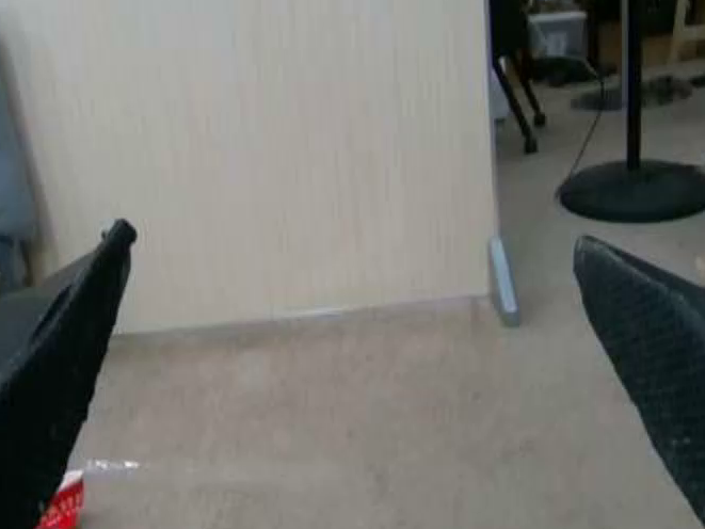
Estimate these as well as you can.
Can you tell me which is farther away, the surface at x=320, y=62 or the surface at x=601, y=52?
the surface at x=601, y=52

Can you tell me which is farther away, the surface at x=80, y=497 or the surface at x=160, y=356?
the surface at x=160, y=356

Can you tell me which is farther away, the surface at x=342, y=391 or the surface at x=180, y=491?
the surface at x=342, y=391

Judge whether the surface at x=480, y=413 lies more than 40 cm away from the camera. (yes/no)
yes

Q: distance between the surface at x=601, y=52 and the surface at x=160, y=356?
about 340.6 cm

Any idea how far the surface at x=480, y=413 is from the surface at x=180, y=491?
about 51.7 cm

